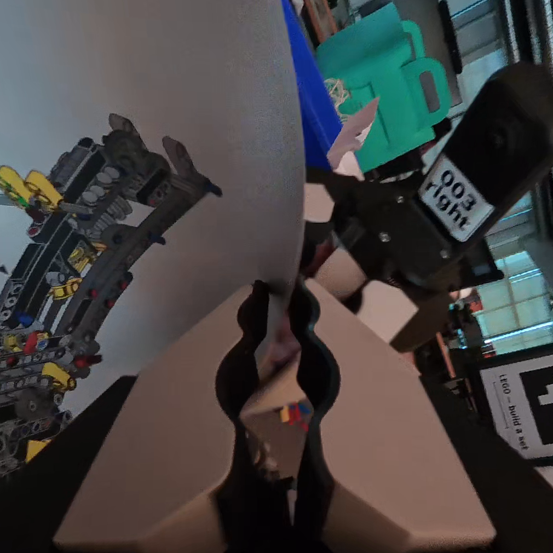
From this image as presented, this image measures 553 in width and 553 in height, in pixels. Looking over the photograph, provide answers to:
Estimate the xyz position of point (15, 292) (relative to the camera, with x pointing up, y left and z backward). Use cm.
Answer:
(-0.7, 10.0, -17.2)

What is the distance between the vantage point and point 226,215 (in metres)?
0.136

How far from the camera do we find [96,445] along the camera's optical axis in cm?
7.6

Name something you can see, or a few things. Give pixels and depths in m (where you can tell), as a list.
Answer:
- green bag [384, 85]: 1.255 m
- blue bin [304, 85]

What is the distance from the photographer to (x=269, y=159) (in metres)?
0.119

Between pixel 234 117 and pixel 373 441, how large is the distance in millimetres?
84

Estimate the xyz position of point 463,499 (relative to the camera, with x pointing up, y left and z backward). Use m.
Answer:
(-0.036, -0.030, -0.065)

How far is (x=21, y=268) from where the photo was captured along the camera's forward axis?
171 millimetres

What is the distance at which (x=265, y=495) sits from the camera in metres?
0.245

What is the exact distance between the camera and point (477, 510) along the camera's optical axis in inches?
2.50

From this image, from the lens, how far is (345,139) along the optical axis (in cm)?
35.1

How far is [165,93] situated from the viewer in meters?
0.124
